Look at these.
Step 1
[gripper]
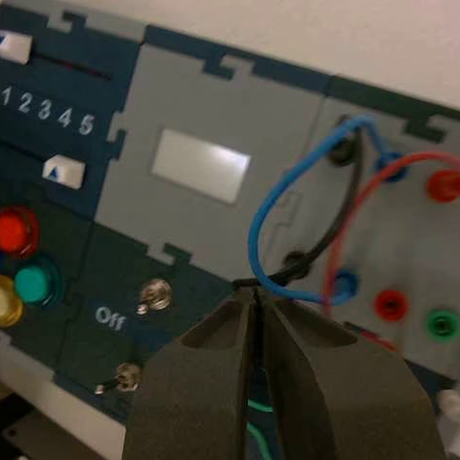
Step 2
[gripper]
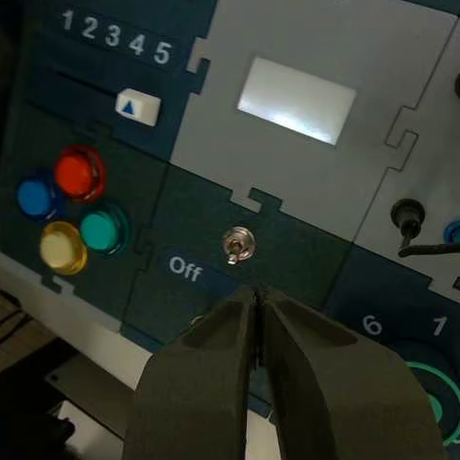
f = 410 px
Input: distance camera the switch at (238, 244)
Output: 0.206 m.
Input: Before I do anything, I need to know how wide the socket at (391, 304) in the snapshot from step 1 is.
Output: 0.015 m.
